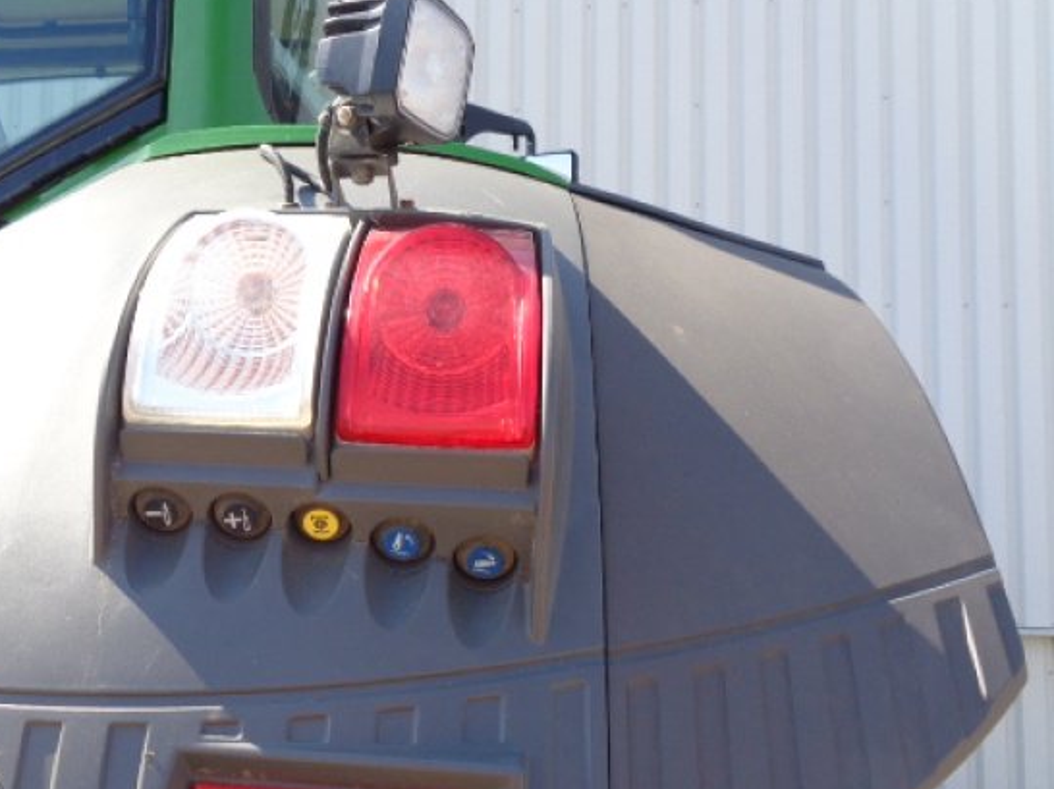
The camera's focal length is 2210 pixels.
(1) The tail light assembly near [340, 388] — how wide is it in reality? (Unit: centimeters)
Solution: Around 25.5 centimeters.
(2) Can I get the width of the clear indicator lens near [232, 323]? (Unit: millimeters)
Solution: Around 123 millimeters.
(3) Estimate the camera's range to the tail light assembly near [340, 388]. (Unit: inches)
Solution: Around 53.6 inches.
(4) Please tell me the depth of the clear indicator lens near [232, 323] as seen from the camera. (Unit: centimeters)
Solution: Around 138.9 centimeters.
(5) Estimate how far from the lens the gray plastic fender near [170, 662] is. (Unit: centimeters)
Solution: Around 134.4 centimeters.
